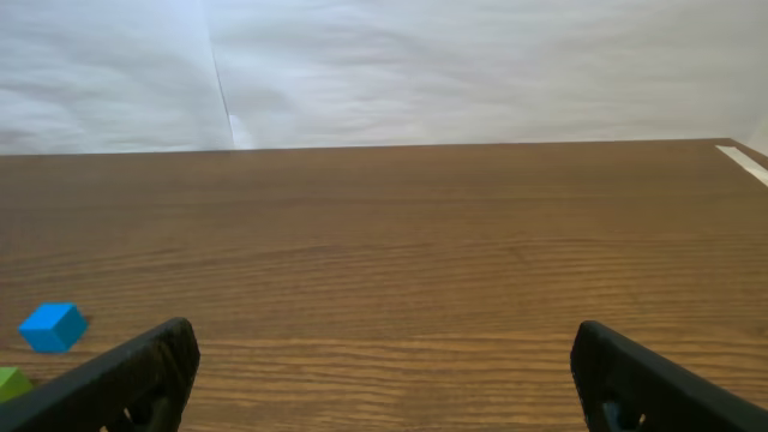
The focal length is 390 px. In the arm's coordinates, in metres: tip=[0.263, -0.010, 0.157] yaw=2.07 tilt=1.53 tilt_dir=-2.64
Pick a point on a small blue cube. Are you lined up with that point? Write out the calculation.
Small blue cube: pixel (52, 329)
Where the gripper would land if it went straight down: below the picture
Offset right in the picture ≈ -0.257 m
Offset up in the picture ≈ 0.135 m
Picture right, in the arm's axes = (cos(yaw), sin(yaw)) = (cos(2.07), sin(2.07)) = (-0.479, 0.878)
Picture up, in the arm's axes = (-sin(yaw), cos(yaw)) = (-0.878, -0.479)
Move = offset right × picture right + offset up × picture up = -0.257 × (-0.479, 0.878) + 0.135 × (-0.878, -0.479) = (0.005, -0.290) m
Goal = tip + move = (0.263, -0.010) + (0.005, -0.290) = (0.268, -0.300) m
Length of the move = √(0.005² + (-0.290)²) = 0.290 m
Lined up (within 0.02 m)? 0.290 ≥ 0.02, so no
